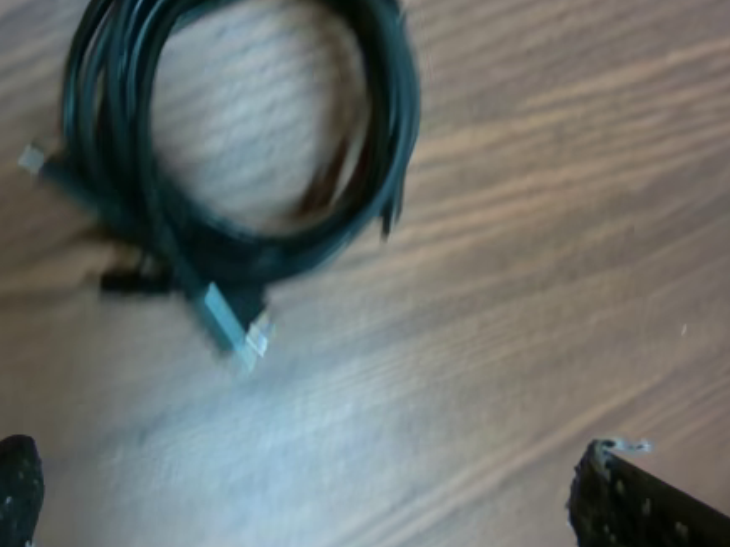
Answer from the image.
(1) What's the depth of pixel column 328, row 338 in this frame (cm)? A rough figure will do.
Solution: 23
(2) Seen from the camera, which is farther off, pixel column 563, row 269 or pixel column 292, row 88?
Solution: pixel column 563, row 269
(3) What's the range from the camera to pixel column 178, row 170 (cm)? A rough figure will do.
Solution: 19
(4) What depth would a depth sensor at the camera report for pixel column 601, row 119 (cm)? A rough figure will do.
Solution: 25
